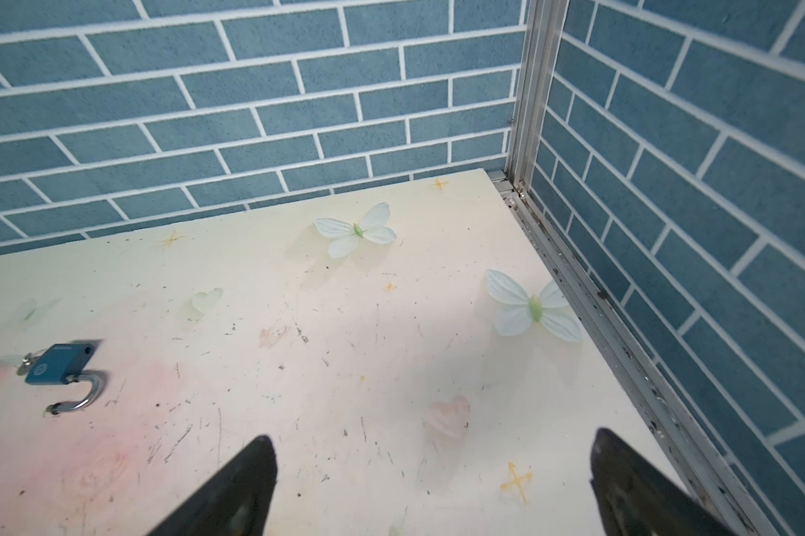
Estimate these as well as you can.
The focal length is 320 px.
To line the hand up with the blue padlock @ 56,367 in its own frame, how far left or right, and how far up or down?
Left 0.350 metres; down 0.128 metres

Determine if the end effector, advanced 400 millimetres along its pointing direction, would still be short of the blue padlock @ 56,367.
No

